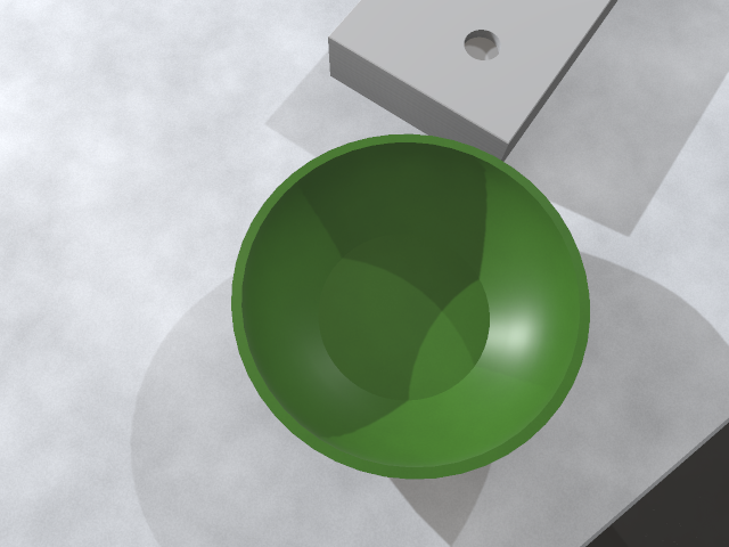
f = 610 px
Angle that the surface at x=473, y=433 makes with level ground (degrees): 51
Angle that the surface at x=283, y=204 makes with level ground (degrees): 76
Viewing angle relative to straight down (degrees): 19
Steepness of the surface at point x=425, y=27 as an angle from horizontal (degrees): 0
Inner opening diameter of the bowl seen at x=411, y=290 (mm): 138
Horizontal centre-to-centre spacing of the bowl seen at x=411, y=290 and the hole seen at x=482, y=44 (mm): 135
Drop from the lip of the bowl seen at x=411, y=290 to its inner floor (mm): 36
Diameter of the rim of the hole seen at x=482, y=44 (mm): 18
